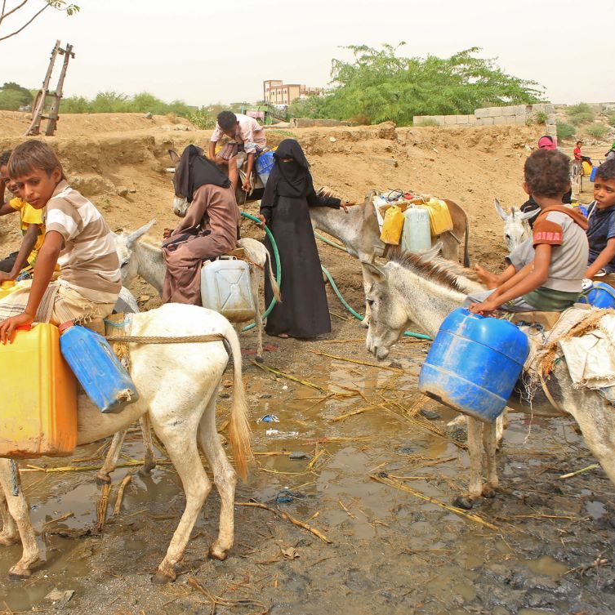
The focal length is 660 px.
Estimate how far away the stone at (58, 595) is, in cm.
390.4
